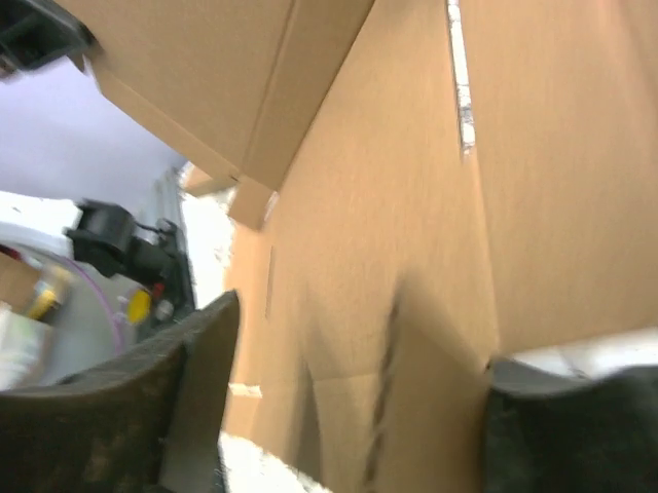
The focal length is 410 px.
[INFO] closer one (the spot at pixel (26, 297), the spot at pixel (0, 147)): the spot at pixel (0, 147)
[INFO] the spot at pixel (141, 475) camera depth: 0.070 m
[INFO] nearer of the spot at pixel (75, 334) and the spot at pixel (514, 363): the spot at pixel (514, 363)
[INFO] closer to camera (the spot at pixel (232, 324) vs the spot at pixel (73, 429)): the spot at pixel (73, 429)
